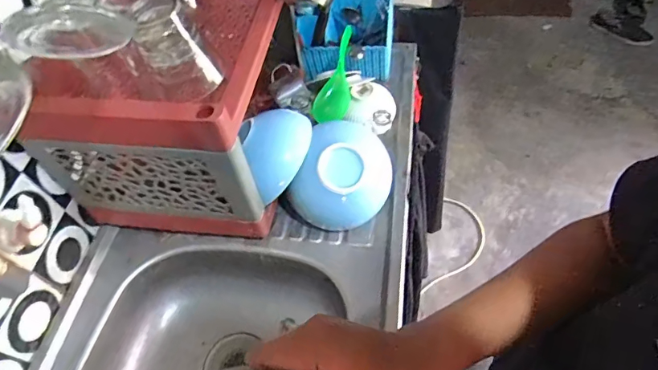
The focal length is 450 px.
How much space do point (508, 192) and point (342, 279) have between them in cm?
122.0

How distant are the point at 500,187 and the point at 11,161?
1.552m

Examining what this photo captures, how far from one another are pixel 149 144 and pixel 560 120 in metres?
1.827

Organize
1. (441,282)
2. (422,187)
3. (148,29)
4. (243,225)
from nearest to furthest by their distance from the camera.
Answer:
(148,29)
(243,225)
(422,187)
(441,282)

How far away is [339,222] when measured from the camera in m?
0.723

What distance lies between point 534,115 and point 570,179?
0.342m

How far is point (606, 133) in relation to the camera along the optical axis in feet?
6.028

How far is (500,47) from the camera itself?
2.241 metres

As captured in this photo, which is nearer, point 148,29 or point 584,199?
point 148,29

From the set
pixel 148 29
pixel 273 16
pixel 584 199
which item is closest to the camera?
pixel 148 29

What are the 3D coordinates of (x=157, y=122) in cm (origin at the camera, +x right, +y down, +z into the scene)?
(-19.0, -7.0, 50.7)

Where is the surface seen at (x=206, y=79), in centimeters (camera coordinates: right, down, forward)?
(-15.5, -13.5, 57.7)

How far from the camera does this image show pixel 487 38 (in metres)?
2.258

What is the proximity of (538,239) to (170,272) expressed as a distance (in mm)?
1333

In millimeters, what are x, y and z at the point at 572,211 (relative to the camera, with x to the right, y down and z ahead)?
(885, 96, 1622)

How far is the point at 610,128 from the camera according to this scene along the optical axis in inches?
73.00

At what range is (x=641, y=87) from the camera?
1.972 metres

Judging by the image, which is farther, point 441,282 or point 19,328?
point 441,282

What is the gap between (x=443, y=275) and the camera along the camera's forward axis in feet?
5.016

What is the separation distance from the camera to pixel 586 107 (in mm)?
1934

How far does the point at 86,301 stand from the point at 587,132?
74.20 inches

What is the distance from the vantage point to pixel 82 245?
73.4 centimetres

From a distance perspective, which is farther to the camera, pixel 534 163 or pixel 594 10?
pixel 594 10
